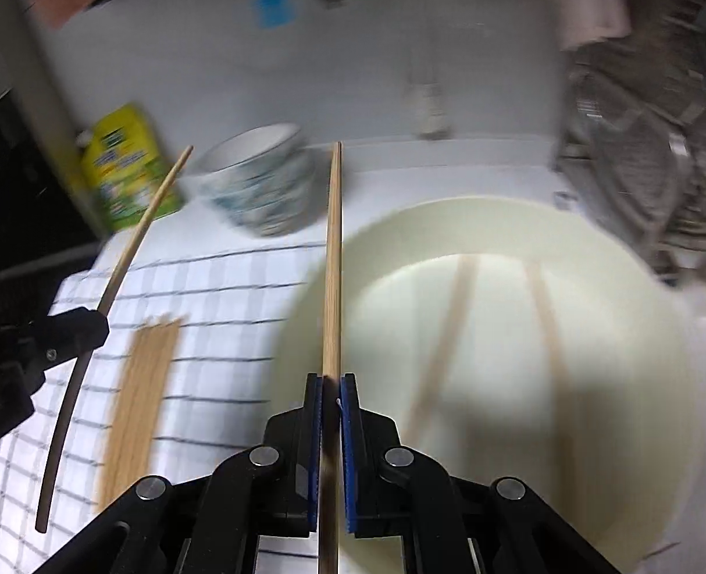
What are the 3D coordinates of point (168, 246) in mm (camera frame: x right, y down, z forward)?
(-237, -54, 418)

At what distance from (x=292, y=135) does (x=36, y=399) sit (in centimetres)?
41.6

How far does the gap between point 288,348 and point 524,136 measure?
0.412m

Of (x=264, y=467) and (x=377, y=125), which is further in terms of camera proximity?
(x=377, y=125)

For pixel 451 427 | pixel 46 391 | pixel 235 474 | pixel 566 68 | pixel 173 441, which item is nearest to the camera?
pixel 235 474

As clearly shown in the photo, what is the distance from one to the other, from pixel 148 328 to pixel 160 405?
0.094 metres

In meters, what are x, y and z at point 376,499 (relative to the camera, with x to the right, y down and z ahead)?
(0.006, 0.045, 0.067)

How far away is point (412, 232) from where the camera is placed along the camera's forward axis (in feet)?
0.932

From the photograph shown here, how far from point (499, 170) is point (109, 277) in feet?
1.731

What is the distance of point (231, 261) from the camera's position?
353 millimetres

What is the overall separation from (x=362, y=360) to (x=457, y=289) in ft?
0.322

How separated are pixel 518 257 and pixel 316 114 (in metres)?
0.288

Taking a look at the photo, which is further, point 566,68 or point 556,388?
point 566,68

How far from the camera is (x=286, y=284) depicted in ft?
1.111

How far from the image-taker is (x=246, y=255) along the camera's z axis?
35.2 cm

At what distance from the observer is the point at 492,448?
0.661ft

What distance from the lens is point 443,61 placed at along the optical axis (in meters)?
0.348

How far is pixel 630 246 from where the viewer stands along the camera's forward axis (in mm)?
291

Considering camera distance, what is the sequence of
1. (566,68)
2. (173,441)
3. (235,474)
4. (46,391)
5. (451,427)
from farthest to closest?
(566,68) → (46,391) → (173,441) → (451,427) → (235,474)

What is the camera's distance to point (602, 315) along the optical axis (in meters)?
0.248

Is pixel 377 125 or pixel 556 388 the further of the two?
pixel 377 125

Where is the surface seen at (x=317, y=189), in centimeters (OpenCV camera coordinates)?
(-4.4, -12.5, 44.4)

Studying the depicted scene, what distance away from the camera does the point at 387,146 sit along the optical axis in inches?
16.98
